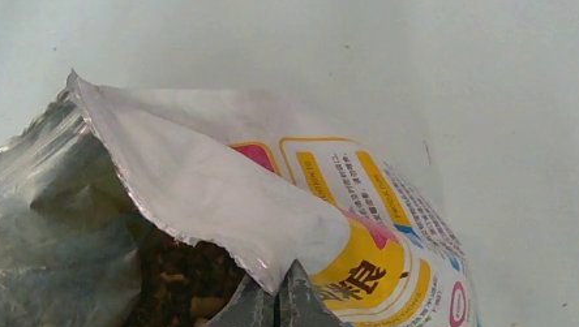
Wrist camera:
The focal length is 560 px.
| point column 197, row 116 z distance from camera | 210 mm |
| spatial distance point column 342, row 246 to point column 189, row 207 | 45 mm |
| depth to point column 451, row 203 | 471 mm |
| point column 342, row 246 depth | 160 mm |
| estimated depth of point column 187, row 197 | 159 mm |
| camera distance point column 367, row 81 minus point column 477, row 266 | 108 mm |
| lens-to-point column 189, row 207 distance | 155 mm |
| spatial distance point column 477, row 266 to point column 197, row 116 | 310 mm |
